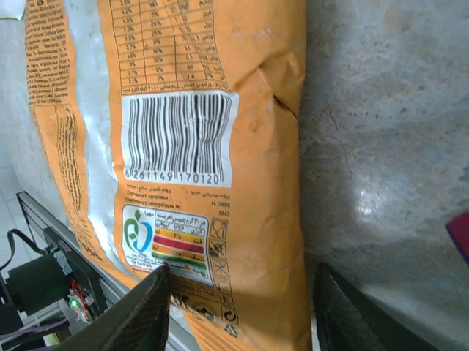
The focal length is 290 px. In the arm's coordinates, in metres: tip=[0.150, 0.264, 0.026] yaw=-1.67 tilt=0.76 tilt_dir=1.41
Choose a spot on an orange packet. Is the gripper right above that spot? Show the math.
Orange packet: pixel (183, 110)
Spot straight below the gripper: (243, 280)
Error right in the picture ≈ -0.021 m
Error up in the picture ≈ 0.053 m
Picture right, in the arm's axes = (cos(yaw), sin(yaw)) = (cos(-1.67), sin(-1.67)) = (-0.099, -0.995)
Picture up, in the arm's axes = (-sin(yaw), cos(yaw)) = (0.995, -0.099)
Move = error right · picture right + error up · picture up = -0.021 · (-0.099, -0.995) + 0.053 · (0.995, -0.099) = (0.055, 0.016) m
Target = tip + move = (0.150, 0.264) + (0.055, 0.016) = (0.205, 0.280) m
Distance to move = √(0.055² + 0.016²) = 0.057 m
Lined up (within 0.02 m)? 0.057 ≥ 0.02, so no
